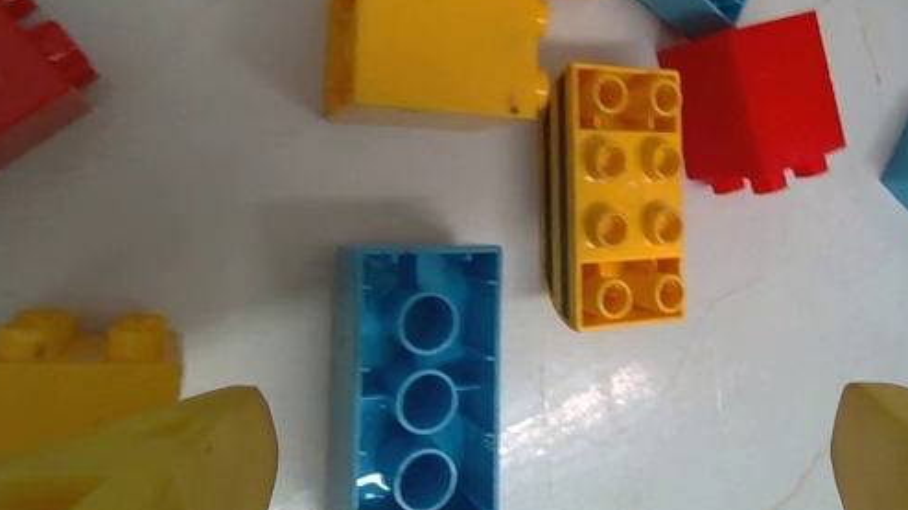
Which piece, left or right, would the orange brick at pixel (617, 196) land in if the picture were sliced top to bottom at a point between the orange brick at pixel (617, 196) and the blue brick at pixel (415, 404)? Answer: right
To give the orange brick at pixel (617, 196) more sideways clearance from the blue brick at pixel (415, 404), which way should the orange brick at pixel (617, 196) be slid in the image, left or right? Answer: right
